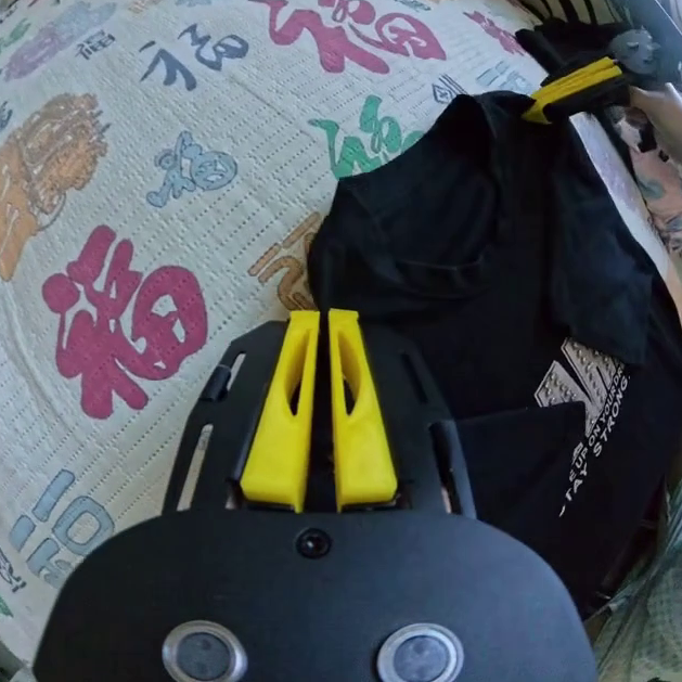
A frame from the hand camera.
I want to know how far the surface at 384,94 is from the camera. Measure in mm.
roughly 256mm

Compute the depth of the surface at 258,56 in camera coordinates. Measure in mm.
roughly 231mm

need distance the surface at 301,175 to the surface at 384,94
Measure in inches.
roughly 5.8in

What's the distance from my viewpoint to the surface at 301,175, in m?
roughly 0.234m

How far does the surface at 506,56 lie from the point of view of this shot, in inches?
roughly 13.0in

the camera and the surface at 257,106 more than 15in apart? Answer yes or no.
no

